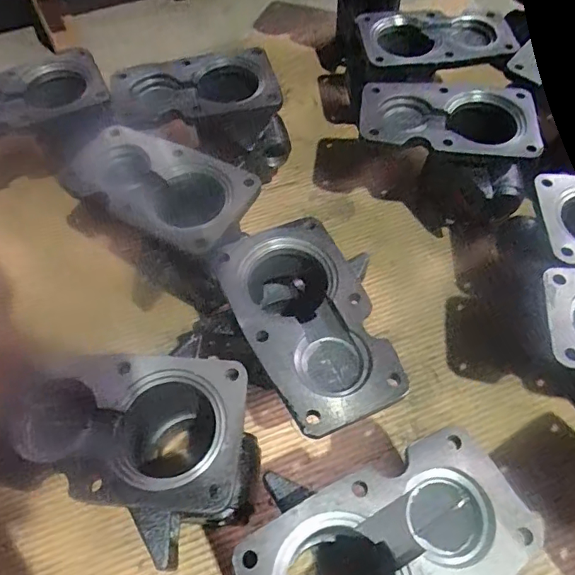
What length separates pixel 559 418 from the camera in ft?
1.632

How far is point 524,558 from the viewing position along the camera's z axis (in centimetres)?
32.0

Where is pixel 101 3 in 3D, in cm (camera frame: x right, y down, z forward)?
(-33.0, -50.5, 89.0)

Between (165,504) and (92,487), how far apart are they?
0.051 metres

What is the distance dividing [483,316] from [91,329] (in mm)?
442

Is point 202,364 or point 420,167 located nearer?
point 202,364

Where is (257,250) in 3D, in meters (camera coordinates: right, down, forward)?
(-0.027, -0.033, 0.446)

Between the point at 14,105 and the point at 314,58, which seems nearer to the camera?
the point at 14,105

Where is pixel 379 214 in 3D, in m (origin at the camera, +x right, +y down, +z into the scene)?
(0.117, -0.092, 0.634)

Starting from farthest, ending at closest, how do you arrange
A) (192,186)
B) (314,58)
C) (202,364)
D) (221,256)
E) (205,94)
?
(314,58), (205,94), (192,186), (221,256), (202,364)

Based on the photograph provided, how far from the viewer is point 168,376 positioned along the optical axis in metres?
0.389

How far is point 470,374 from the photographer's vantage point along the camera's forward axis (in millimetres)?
523

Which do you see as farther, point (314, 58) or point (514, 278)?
point (314, 58)

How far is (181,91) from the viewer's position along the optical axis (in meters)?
0.568

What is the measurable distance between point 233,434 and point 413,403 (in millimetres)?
217

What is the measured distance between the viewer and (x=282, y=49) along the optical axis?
802 mm

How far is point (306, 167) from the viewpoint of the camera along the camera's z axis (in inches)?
25.92

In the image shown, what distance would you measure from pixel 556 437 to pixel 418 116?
361 millimetres

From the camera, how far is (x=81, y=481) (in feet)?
1.133

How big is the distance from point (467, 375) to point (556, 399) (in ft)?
0.289

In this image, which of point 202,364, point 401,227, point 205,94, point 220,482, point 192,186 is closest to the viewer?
point 220,482

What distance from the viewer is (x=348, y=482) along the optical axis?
345 millimetres

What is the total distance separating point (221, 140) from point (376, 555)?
446mm
